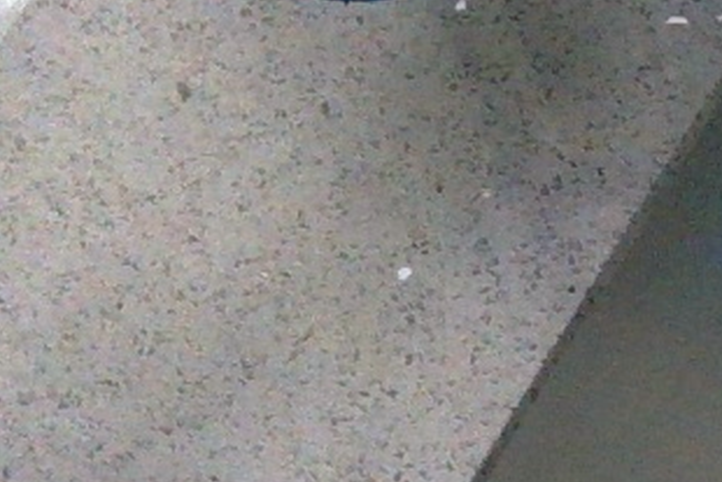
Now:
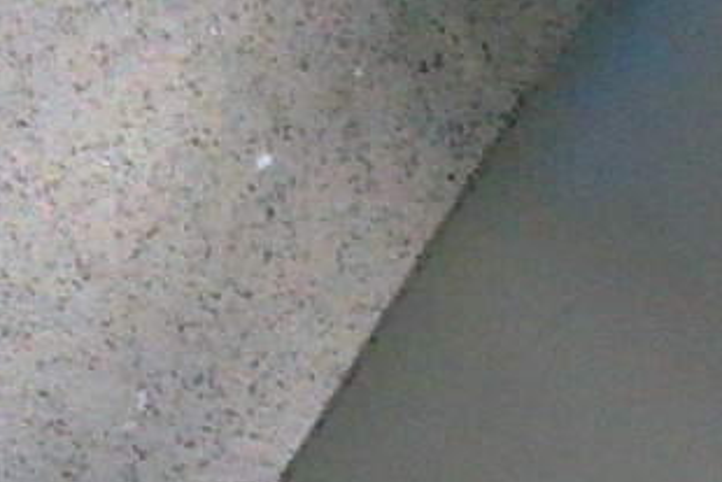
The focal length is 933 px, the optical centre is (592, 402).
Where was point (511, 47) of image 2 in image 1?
[622, 173]
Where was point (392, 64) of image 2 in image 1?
[516, 186]
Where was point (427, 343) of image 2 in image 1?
[553, 439]
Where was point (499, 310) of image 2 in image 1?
[617, 411]
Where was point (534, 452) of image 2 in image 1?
out of view
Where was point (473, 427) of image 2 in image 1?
out of view
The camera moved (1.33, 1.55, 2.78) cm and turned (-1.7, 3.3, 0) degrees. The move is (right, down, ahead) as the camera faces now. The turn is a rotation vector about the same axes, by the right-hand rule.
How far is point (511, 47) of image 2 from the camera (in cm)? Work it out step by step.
Match in image 1: (622, 173)
Lens distortion: small
Corrected for the turn = (622, 173) rotated by (1.7, -3.3, 0) degrees = (568, 143)
Parallax in y = 143 - 47 = 96 px
Pixels from centre = 143 - 402 = -259 px
Depth = (focal length * move down - pixels from centre * move ahead) / parallax = (933 * 1.55 - (-259) * 2.78) / 96 = (1446.15 - (-720.02)) / 96 = 2166.17 / 96 = 22.6 cm
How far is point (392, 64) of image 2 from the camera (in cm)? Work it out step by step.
Match in image 1: (516, 186)
Lens distortion: small
Corrected for the turn = (516, 186) rotated by (1.7, -3.3, 0) degrees = (461, 155)
Parallax in y = 155 - 64 = 91 px
Pixels from centre = 155 - 402 = -247 px
Depth = (focal length * move down - pixels from centre * move ahead) / parallax = (933 * 1.55 - (-247) * 2.78) / 91 = (1446.15 - (-686.66)) / 91 = 2132.81 / 91 = 23.4 cm
